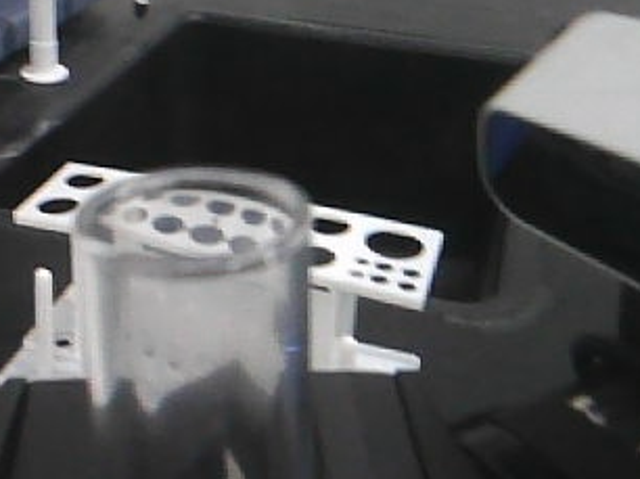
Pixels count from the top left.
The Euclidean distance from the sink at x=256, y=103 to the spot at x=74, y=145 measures 0.31 meters.
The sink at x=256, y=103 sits 1.18 meters from the camera.
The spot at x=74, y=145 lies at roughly 0.92 meters from the camera.
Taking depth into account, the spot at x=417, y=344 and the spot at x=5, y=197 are 0.36 meters apart.
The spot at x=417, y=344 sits 0.64 meters from the camera.
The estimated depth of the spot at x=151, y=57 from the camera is 1.07 meters.
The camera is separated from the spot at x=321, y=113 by 1.17 meters.
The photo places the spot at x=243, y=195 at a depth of 0.10 meters.
